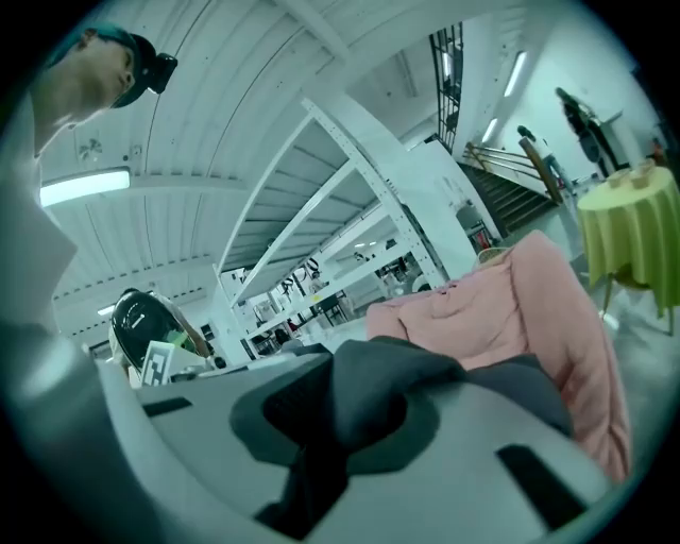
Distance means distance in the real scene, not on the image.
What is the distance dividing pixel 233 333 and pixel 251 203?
174.78 inches

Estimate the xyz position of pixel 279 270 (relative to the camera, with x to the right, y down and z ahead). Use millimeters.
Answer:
(-607, -43, 1540)

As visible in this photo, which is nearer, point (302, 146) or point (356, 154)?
point (356, 154)

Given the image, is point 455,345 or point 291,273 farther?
point 291,273

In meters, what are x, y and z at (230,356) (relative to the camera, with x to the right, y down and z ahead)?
(-3.039, 2.242, 3.610)

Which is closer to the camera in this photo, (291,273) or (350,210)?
(350,210)

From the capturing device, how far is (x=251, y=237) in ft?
4.739

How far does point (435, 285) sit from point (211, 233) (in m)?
3.258

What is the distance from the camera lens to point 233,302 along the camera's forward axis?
5.109 ft

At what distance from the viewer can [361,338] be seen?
3.470ft

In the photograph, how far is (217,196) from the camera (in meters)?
1.770

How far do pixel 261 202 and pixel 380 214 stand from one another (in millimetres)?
4946

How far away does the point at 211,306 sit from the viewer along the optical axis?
3.874 m

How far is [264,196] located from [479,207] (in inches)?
120.48

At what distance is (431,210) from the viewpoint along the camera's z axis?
867 millimetres

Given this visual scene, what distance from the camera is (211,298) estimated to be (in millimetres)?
3980

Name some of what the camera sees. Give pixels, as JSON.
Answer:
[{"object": "pink armchair", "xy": [499, 309]}]

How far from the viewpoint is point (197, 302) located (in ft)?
11.756
